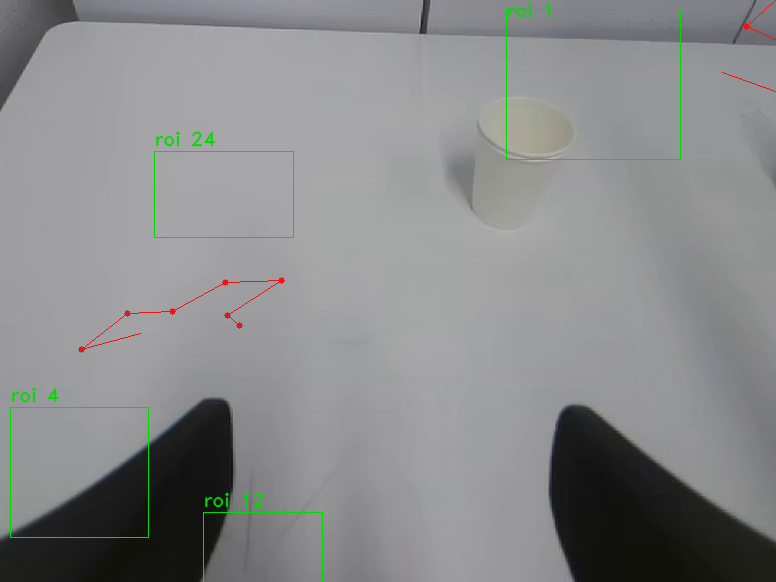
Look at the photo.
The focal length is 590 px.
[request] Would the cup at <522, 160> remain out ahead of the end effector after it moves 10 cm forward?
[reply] yes
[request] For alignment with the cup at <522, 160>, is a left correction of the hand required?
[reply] no
